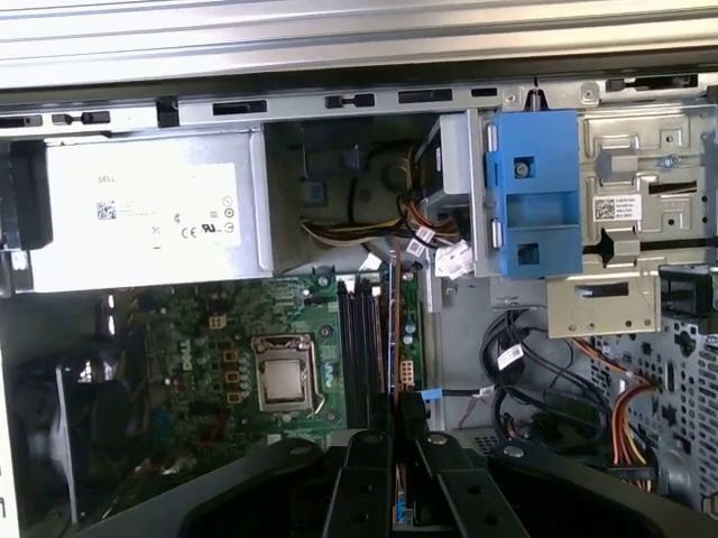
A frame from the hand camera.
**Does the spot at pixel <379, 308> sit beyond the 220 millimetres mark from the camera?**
Yes

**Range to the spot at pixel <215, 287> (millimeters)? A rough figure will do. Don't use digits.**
Three hundred seventy-seven millimetres

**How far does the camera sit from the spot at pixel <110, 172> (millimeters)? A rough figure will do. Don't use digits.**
Two hundred thirty millimetres

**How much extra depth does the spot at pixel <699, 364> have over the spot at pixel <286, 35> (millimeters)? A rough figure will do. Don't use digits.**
Forty-nine millimetres

